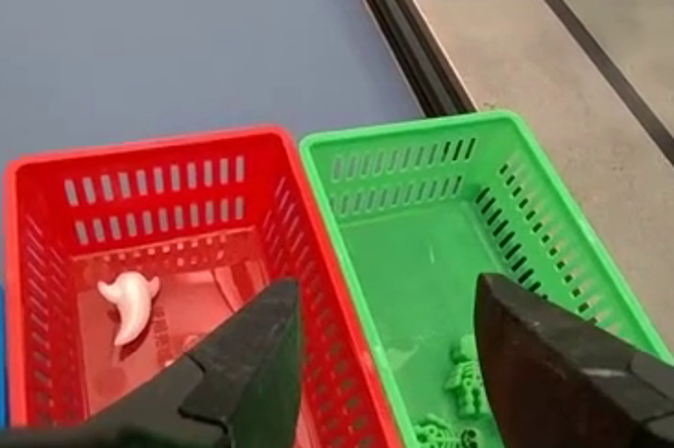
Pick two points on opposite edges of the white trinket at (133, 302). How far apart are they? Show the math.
Real size ≈ 2.5 cm
Endpoints: (125, 274), (142, 330)
Apparent size = √((142 - 125)² + (330 - 274)²) = 59 px
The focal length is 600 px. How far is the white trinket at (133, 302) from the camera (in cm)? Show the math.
Depth = focal length · real size / apparent size = 600 · 2.5 / 59 = 25.4 cm
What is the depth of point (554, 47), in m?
1.83
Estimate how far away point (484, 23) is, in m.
1.84
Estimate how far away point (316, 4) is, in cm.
40.9
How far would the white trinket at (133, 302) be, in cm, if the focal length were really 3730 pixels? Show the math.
Depth = focal length · real size / apparent size = 3730 · 2.5 / 59 = 158.1 cm
